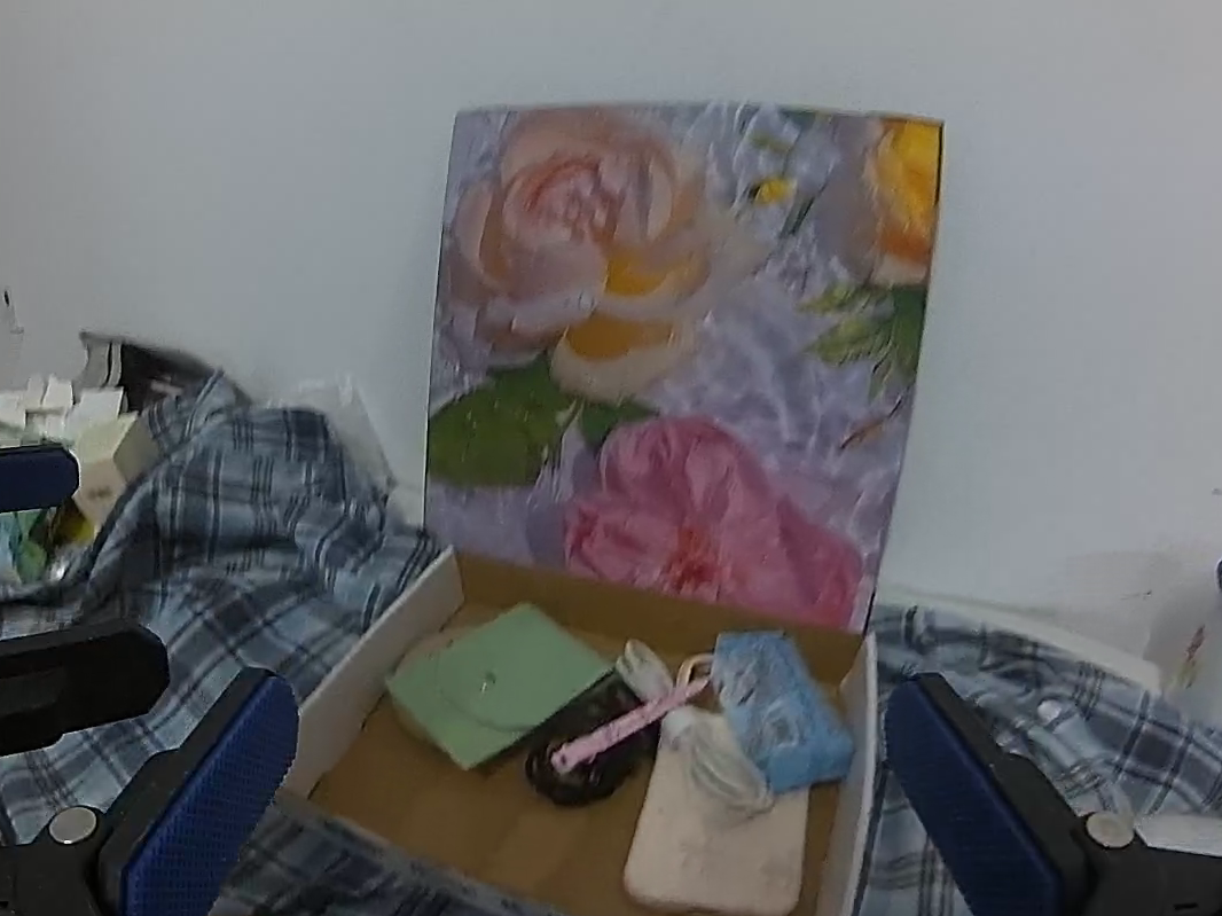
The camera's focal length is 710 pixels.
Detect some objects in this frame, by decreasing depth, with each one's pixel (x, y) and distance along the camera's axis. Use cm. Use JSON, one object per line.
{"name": "floral box lid", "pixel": [678, 347], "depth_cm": 38.3}
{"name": "pink hair clip", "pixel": [639, 666], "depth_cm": 33.5}
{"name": "green pouch", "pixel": [477, 697], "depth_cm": 32.0}
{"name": "white cable", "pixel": [715, 762], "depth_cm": 28.9}
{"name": "blue plastic packet", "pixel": [777, 714], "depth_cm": 28.9}
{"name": "black cable", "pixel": [597, 779], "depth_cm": 28.6}

